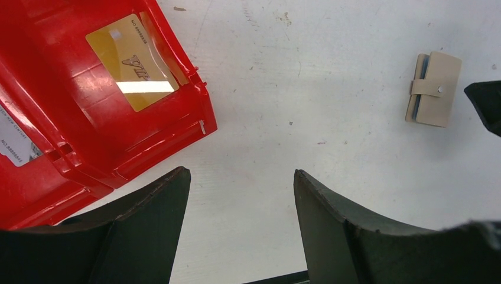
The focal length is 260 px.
- range to the gold credit card at (131, 62) from gripper tips: 19.3 centimetres.
- distance, fingertips to the white card at (15, 145): 24.4 centimetres.
- the red tray at (88, 136) offset from the gripper tips along pointing direction: 7.6 centimetres.
